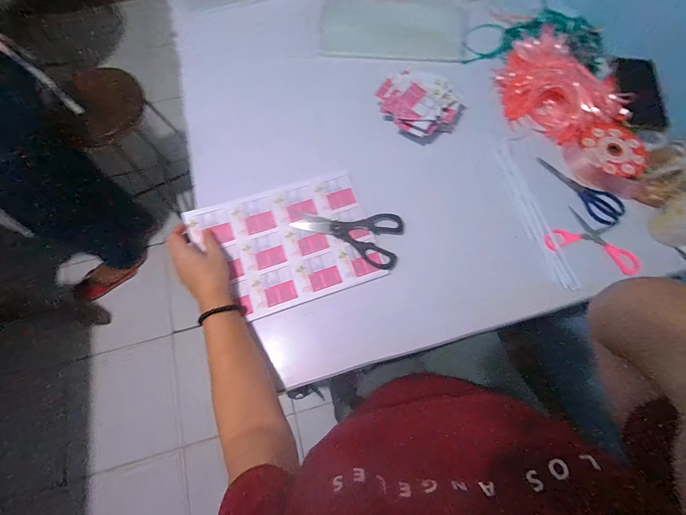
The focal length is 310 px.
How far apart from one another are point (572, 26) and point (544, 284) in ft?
1.828

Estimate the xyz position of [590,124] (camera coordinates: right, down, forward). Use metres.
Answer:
(0.452, -0.244, 0.569)

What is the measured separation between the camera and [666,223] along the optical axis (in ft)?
1.659

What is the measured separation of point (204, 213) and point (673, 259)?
79.5 cm

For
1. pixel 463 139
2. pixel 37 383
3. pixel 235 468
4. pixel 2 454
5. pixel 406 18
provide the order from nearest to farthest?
pixel 235 468 < pixel 463 139 < pixel 406 18 < pixel 2 454 < pixel 37 383

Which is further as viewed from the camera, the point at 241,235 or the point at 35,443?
the point at 35,443

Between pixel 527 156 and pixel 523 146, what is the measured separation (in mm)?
22

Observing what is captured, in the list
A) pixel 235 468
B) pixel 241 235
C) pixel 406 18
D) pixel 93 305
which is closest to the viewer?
pixel 235 468

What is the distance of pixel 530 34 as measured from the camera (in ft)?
2.166

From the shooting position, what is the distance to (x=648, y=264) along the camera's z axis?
519 millimetres

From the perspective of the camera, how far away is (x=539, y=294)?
21.27 inches

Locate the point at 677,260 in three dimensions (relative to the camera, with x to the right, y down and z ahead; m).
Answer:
(0.556, 0.004, 0.517)

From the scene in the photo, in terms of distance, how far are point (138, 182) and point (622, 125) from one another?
145.8 centimetres

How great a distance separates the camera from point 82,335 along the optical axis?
1245 mm

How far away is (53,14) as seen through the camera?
1.440m

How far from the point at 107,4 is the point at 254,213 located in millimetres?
1857

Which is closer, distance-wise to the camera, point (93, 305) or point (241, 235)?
point (241, 235)

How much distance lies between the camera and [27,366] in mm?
1034

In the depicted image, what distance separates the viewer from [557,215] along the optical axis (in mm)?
555

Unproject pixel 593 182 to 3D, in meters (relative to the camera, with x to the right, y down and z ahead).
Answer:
(0.455, -0.136, 0.567)

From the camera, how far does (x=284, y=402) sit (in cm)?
112.8

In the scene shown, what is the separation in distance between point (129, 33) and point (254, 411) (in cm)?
211.8

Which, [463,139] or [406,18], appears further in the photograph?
[406,18]
